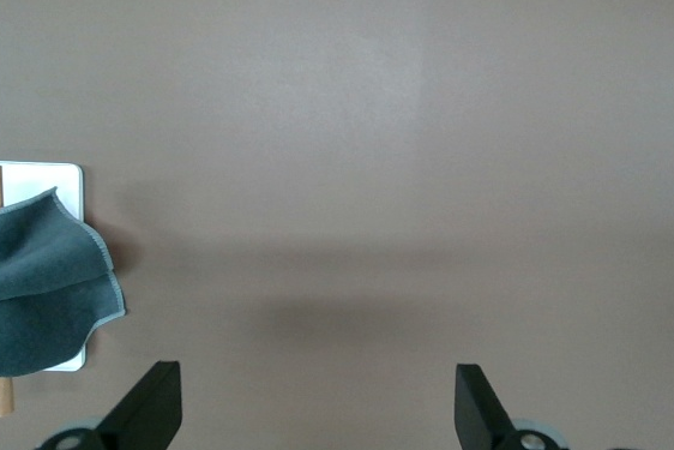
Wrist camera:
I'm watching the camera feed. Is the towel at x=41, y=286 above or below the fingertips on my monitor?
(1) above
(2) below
1
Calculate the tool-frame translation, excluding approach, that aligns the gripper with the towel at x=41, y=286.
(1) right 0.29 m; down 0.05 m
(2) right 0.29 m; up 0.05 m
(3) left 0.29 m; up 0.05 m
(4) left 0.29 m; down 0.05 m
4
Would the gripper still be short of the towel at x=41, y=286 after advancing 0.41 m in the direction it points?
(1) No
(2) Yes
1
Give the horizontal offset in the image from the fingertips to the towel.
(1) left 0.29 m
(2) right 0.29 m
1
